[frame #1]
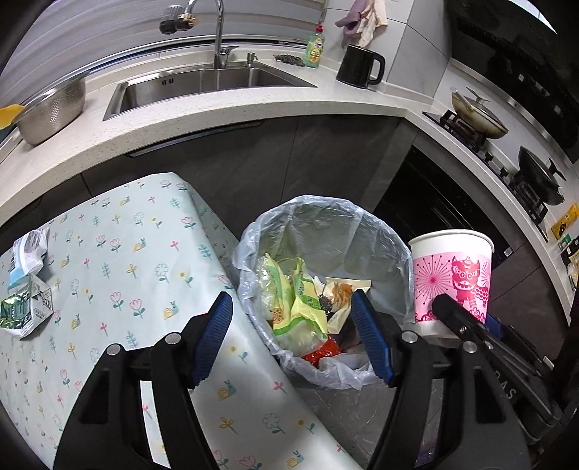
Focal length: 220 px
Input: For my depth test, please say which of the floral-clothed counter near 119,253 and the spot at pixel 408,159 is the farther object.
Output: The spot at pixel 408,159 is further away.
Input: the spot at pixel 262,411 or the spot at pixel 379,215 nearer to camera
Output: That's the spot at pixel 262,411.
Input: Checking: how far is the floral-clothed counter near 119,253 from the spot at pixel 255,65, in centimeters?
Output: 84.7cm or so.
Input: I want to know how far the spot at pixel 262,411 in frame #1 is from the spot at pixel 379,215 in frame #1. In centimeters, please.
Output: ~104.2cm
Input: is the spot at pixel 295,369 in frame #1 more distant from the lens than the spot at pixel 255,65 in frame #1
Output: no
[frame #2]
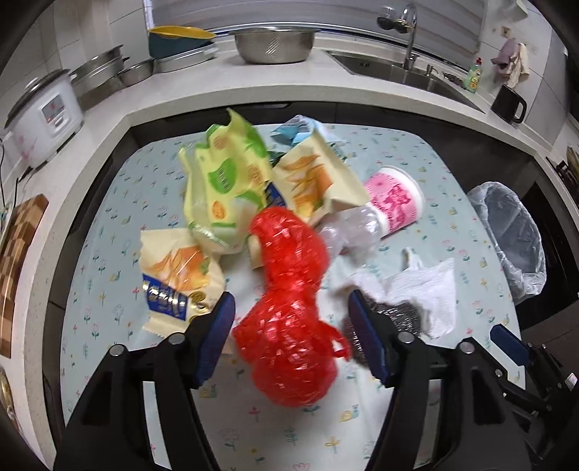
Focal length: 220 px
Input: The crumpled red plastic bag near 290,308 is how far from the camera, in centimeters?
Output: About 15.2cm from the camera.
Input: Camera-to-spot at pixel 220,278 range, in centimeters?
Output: The camera is 21.8cm from the spot at pixel 220,278.
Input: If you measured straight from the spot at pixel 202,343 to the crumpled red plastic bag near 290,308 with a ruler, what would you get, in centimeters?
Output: 8.5cm or so.
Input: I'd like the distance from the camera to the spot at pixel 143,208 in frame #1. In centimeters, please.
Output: It's roughly 26.9cm from the lens.
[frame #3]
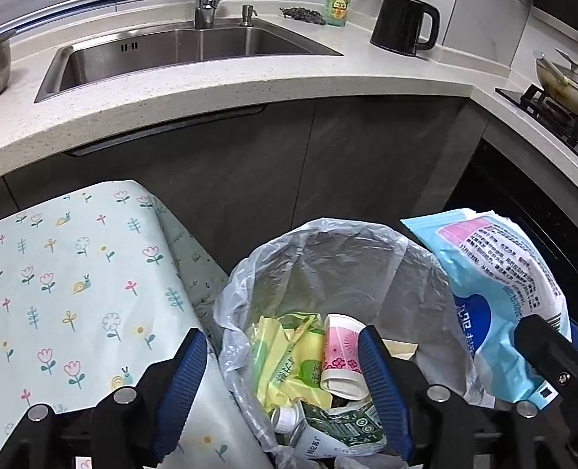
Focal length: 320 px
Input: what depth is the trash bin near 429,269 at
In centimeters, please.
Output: Estimated at 30.9cm.
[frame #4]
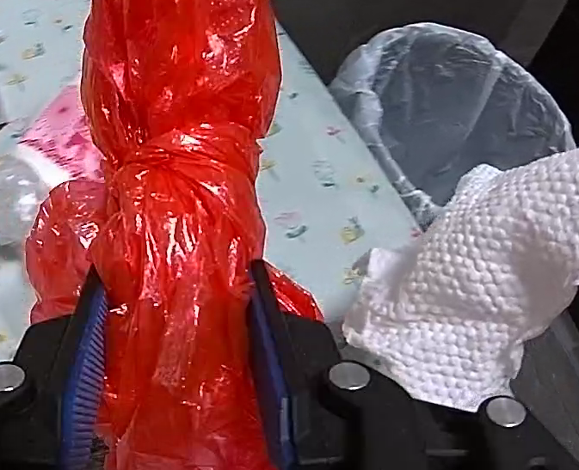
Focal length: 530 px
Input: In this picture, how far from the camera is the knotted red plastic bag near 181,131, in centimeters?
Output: About 11.7cm.
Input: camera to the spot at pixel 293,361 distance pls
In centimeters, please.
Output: I'd say 9.0cm.
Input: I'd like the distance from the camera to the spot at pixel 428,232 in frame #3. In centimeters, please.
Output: It's roughly 14.4cm from the lens.
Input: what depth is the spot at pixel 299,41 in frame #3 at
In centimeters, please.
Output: Maybe 65.6cm.
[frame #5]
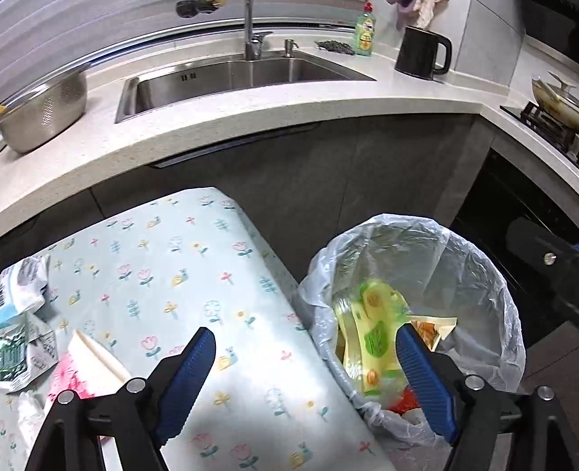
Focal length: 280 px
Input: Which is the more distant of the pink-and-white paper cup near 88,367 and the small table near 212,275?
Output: My answer is the small table.
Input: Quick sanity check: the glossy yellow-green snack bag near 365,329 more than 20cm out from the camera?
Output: yes
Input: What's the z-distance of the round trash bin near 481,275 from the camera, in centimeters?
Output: The depth is 28.6cm.
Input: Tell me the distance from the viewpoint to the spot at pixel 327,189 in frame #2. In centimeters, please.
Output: It's 19.7cm away.
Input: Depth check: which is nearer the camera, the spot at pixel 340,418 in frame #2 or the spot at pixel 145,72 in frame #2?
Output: That's the spot at pixel 340,418 in frame #2.
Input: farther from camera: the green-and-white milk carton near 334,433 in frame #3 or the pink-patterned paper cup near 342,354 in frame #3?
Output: Farther: the pink-patterned paper cup
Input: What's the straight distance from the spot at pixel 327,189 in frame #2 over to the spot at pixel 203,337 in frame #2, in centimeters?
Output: About 16.0cm.
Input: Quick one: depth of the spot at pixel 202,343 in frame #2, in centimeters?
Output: It's roughly 7.4cm from the lens.
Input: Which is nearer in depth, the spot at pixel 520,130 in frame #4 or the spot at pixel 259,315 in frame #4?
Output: The nearer one is the spot at pixel 259,315 in frame #4.
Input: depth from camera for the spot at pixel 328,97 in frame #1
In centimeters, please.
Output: That's 50.4cm.
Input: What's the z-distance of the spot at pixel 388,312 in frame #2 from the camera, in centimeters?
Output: The depth is 18.0cm.
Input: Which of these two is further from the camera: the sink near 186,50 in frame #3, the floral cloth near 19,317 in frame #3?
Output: The sink.
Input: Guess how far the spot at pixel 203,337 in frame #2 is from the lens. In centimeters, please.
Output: The spot at pixel 203,337 in frame #2 sits about 7.7cm away.
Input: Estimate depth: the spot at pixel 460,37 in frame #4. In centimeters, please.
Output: Around 49.2cm.
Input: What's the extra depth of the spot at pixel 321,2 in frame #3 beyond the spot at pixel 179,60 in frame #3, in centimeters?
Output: The gap is 17.5cm.
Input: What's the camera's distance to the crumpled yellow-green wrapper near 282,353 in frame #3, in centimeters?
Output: Approximately 33.7cm.
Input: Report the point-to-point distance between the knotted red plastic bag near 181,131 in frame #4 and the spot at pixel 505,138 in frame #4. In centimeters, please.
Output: About 51.9cm.
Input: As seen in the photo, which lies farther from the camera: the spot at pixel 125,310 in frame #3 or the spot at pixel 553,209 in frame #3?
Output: Looks like the spot at pixel 553,209 in frame #3.
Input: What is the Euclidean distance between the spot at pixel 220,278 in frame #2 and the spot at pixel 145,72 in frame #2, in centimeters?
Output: Approximately 87.4cm.
